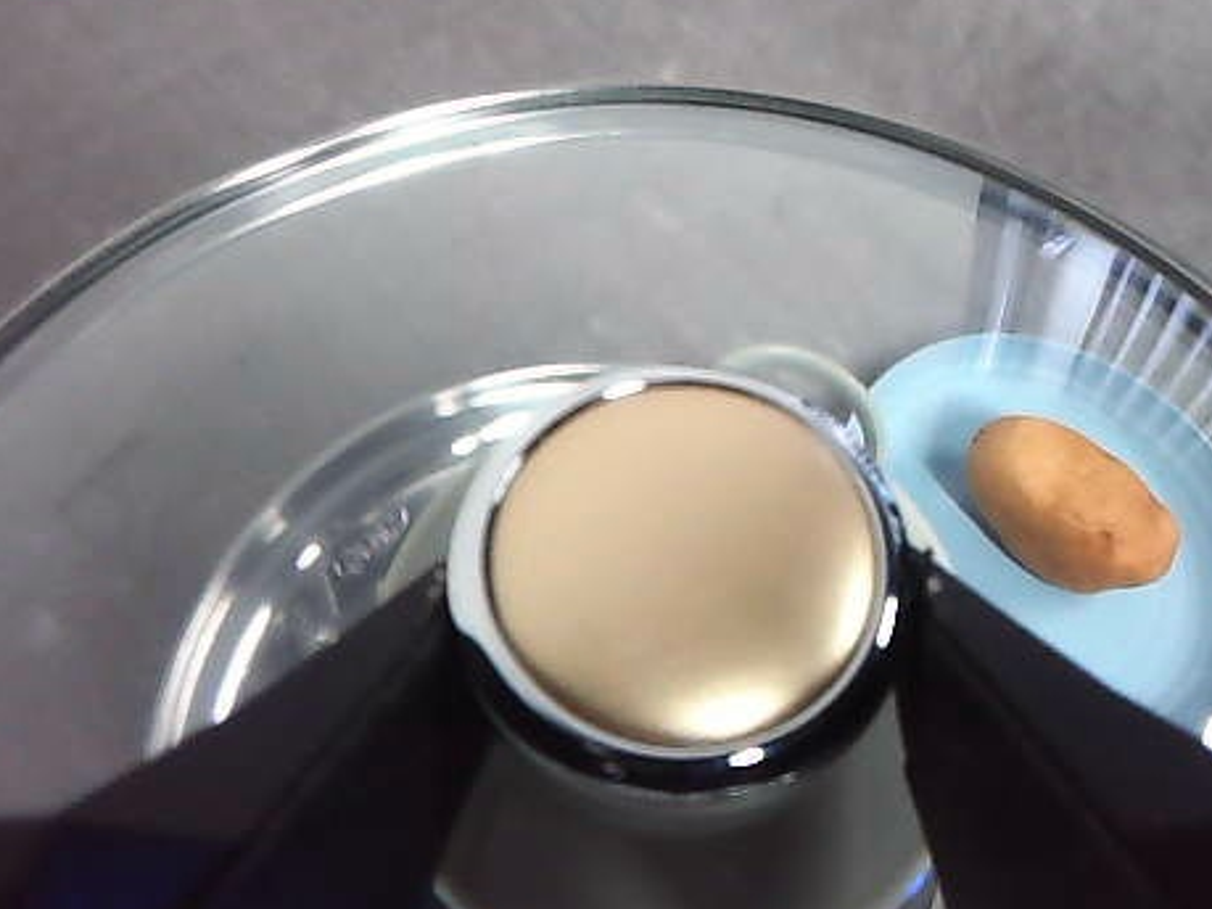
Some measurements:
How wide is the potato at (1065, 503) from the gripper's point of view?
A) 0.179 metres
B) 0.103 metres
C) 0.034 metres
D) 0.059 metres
D
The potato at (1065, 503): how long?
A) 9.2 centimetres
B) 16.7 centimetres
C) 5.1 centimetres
A
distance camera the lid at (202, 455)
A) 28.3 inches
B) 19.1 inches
B
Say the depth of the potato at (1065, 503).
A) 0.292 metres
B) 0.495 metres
B
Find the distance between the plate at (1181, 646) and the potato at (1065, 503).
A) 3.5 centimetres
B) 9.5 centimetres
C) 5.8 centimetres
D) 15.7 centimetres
B
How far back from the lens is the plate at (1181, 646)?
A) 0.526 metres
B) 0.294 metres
A
